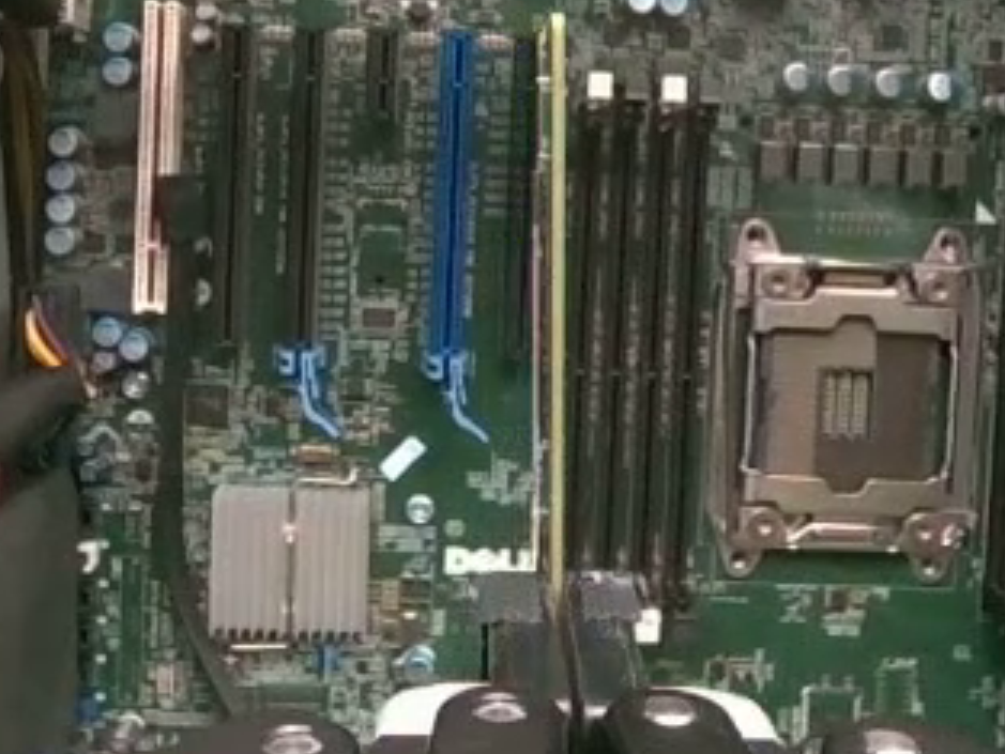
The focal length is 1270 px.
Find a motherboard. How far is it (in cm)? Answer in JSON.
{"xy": [589, 226], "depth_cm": 35.8}
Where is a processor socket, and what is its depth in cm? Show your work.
Pixel: (846, 364)
Edges: (840, 550), (849, 265)
Size in the image = √((849 - 840)² + (550 - 265)²) = 285 px
Real size ≈ 8.2 cm
Distance = focal length × real size / size in the image = 1270 × 8.2 / 285 = 36.5 cm
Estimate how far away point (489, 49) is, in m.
0.359
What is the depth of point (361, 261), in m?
0.360
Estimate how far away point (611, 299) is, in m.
0.358
